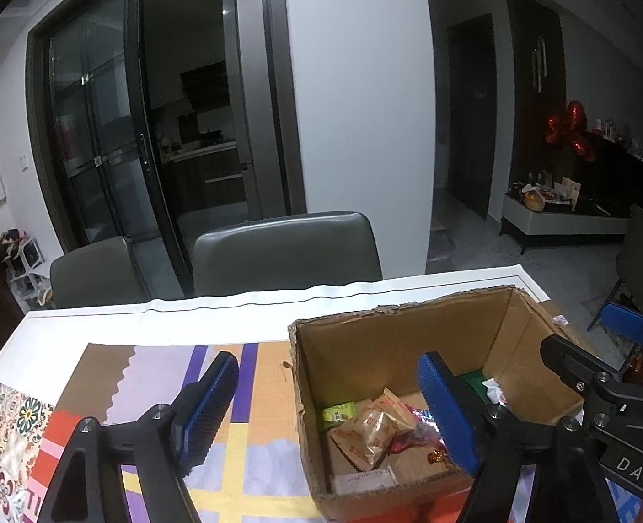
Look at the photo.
(1) distance camera the point at (381, 497)
Reply in plain English.
Solution: It's about 4.5 inches away.
(2) Give the depth of the point at (521, 145) relative to the camera. Reply in plain English.
Solution: Close to 70.0 inches.
(3) Calculate the distance from the point at (552, 172) to the point at (521, 145). Reply in plain English.
Solution: I get 18.5 inches.
(4) For the point at (130, 114) and the point at (115, 437), which is farther from the camera? Reply in plain English.
Solution: Farther: the point at (130, 114)
